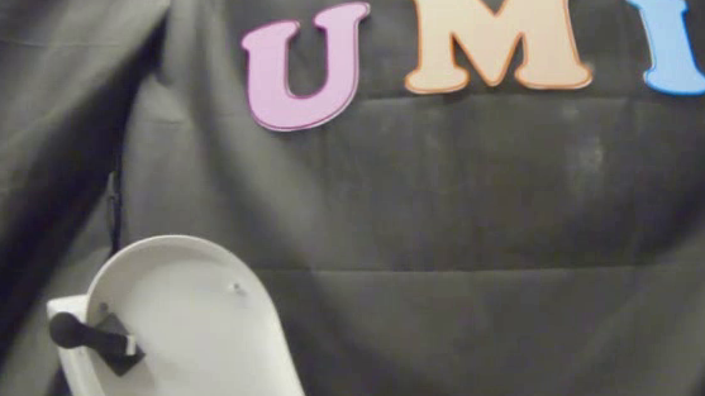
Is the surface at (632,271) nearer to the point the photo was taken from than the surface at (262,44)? Yep.
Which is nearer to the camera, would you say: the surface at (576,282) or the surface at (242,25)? surface at (576,282)
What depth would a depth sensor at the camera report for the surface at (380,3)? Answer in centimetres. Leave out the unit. 74.2
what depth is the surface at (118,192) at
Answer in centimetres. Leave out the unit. 87.8
